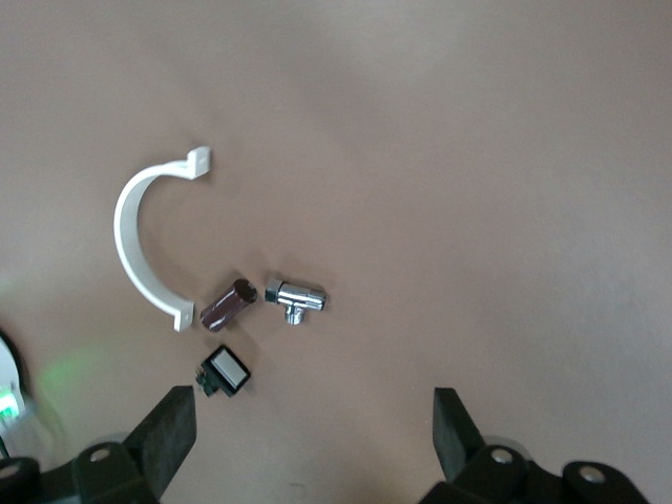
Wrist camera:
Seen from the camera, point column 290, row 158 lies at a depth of fifteen inches.
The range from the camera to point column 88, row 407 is twenty-two inches.
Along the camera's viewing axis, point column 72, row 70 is sixteen inches out.
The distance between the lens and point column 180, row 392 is six inches.
